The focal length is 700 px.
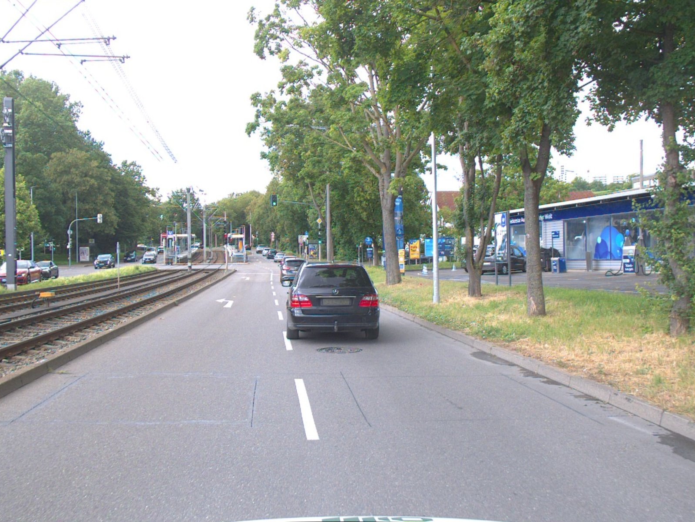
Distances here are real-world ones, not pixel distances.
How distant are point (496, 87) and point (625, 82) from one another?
1.96 m

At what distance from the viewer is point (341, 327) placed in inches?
481

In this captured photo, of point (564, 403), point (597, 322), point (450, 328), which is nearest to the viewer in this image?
point (564, 403)

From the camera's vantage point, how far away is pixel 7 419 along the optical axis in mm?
6582

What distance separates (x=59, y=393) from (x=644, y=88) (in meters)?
8.94

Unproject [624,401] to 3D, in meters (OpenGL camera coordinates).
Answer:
(2.92, -1.41, -7.44)

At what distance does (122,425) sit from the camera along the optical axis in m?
6.50

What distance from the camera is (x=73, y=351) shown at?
10293 millimetres

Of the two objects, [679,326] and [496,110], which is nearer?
[679,326]

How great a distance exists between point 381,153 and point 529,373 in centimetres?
2029

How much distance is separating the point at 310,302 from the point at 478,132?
885 centimetres

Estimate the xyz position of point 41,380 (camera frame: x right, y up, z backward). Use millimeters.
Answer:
(-3752, -1396, -8584)

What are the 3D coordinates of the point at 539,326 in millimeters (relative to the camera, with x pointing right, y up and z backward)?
(3429, -1120, -12542)

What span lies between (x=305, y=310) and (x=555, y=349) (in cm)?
433

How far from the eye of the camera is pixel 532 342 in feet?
36.9

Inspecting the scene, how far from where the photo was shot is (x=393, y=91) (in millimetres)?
14576

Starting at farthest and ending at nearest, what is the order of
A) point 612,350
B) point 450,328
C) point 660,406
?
1. point 450,328
2. point 612,350
3. point 660,406

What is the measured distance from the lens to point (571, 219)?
49.0 metres

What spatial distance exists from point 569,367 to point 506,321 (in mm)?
4336

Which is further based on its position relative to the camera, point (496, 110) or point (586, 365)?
point (496, 110)

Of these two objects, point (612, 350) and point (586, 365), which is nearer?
point (586, 365)

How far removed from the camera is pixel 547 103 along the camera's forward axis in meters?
12.2

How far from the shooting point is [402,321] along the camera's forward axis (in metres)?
17.6
